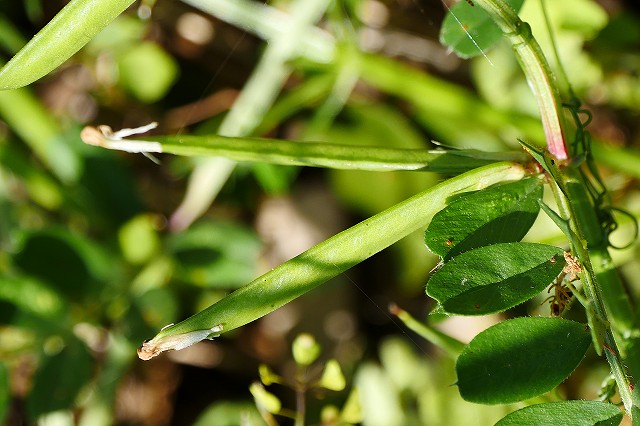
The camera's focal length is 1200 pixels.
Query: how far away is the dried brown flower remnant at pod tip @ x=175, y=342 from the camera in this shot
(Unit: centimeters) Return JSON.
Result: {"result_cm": 12.6}
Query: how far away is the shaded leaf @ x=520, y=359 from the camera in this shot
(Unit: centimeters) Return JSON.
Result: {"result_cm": 13.1}
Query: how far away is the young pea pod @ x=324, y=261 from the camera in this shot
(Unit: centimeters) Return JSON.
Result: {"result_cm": 13.1}
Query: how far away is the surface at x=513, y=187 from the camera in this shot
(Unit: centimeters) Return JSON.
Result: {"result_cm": 13.6}
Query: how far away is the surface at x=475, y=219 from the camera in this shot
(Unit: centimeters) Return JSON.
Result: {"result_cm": 13.2}
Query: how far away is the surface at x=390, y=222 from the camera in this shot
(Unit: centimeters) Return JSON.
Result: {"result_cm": 13.2}
